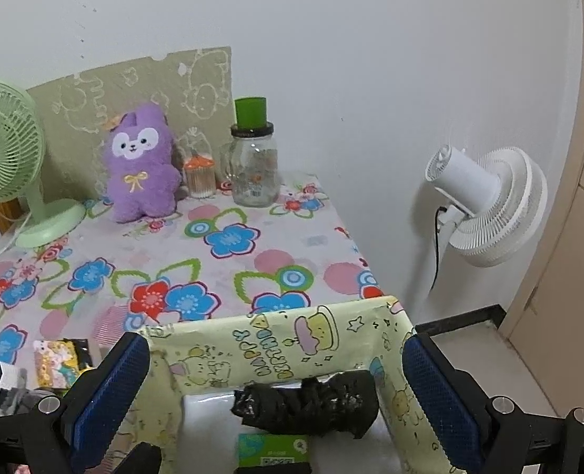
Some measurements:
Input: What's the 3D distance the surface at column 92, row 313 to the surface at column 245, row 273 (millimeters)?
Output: Approximately 207 mm.
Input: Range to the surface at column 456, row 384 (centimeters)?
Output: Approximately 7.7 cm.
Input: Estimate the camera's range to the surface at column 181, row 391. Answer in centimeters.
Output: Approximately 24.1 cm.
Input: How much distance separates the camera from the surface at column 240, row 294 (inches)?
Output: Approximately 15.0 in.
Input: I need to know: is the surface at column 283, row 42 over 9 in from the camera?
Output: Yes.
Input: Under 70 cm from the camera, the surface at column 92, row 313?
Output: Yes.
